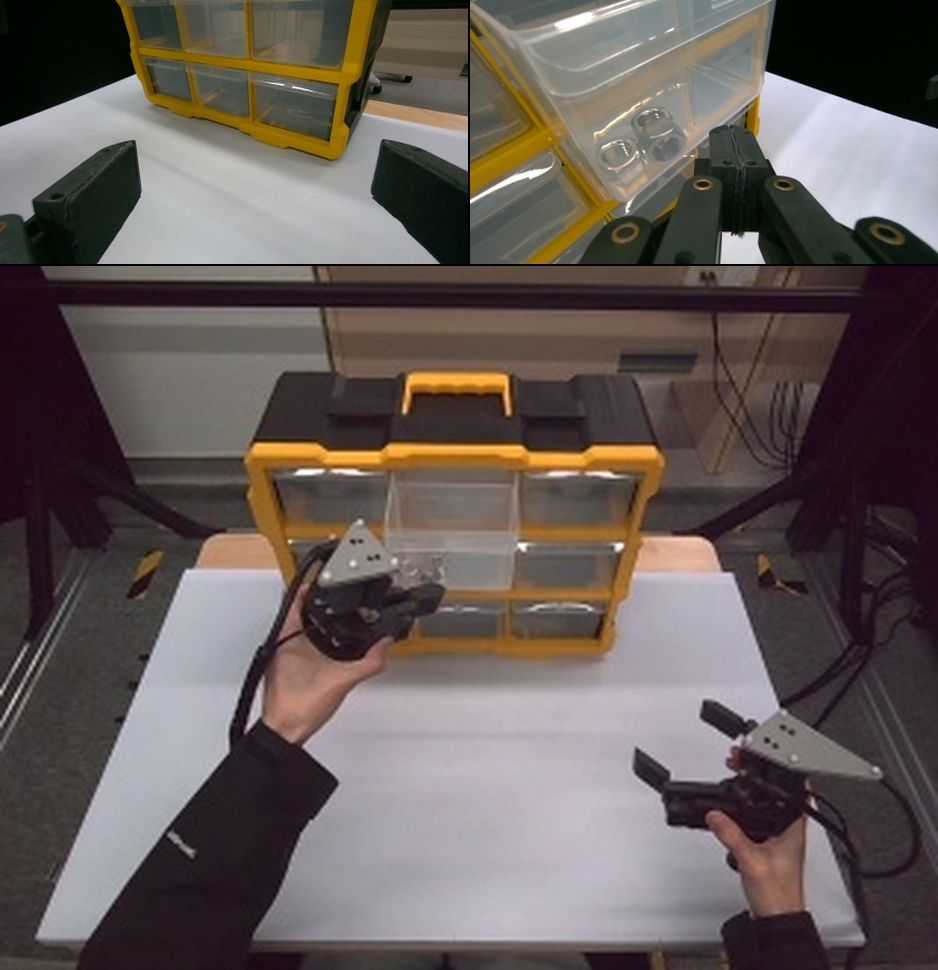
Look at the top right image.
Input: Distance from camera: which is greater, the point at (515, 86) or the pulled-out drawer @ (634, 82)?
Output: pulled-out drawer @ (634, 82)
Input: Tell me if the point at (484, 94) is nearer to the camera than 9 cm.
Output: no
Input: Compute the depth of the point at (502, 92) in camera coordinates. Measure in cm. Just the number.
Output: 12.8
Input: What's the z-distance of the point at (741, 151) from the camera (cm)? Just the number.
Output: 9.4
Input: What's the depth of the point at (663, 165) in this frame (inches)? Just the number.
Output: 9.7
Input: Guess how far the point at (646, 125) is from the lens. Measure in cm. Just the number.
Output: 21.5
